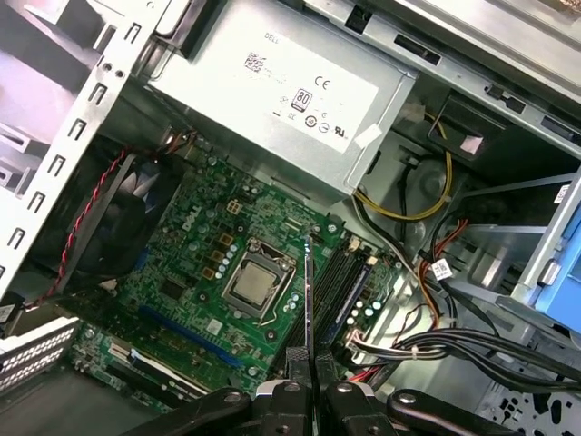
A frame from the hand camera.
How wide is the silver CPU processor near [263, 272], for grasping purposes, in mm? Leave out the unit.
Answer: 50
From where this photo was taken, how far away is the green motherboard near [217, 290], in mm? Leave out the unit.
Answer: 345
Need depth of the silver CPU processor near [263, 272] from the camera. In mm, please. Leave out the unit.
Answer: 339
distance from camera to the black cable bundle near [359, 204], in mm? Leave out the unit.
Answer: 334
